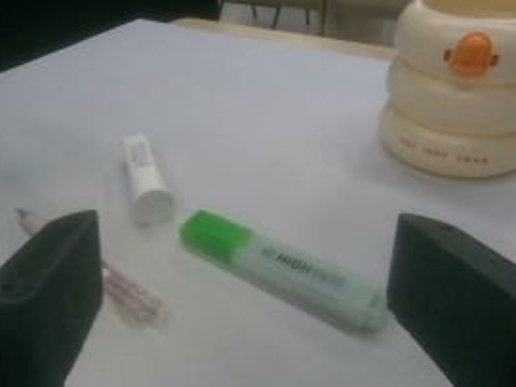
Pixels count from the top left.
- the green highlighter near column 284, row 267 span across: 2 centimeters
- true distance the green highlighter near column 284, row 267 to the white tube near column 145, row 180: 11 centimeters
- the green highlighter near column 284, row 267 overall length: 12 centimeters
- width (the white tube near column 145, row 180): 2 centimeters
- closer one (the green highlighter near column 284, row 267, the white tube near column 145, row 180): The green highlighter
